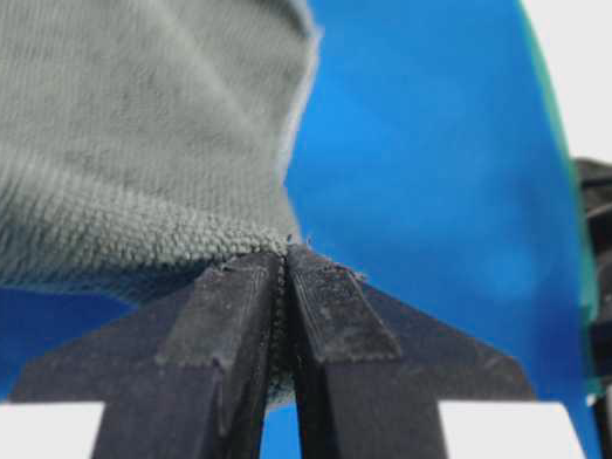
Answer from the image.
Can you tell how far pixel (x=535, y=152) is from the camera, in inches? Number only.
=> 12.8
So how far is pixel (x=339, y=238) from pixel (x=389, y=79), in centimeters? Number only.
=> 7.5
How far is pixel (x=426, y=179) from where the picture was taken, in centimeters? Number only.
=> 29.5
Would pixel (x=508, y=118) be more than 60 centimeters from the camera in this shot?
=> no
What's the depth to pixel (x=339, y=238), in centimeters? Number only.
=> 26.9
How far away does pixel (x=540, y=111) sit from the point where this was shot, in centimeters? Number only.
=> 33.5
